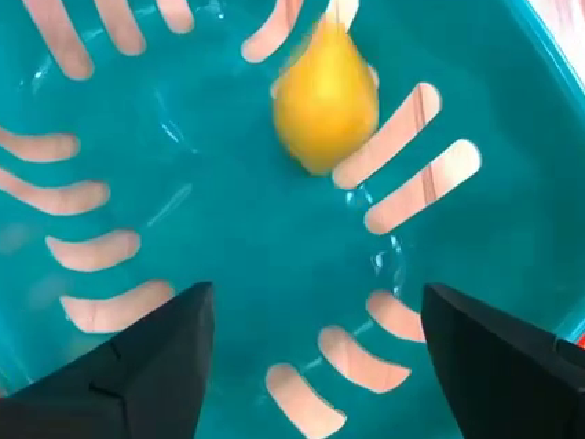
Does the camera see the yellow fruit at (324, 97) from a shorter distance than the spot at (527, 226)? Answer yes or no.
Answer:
No
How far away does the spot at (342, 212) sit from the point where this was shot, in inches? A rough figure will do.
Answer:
Somewhere near 8 in.
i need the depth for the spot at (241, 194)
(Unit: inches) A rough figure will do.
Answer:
It's 8 in away.
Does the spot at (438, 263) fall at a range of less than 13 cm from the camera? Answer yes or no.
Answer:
No
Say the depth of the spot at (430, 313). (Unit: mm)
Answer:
I'd estimate 103 mm.
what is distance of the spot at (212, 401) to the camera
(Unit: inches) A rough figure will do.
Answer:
Its depth is about 7 in.
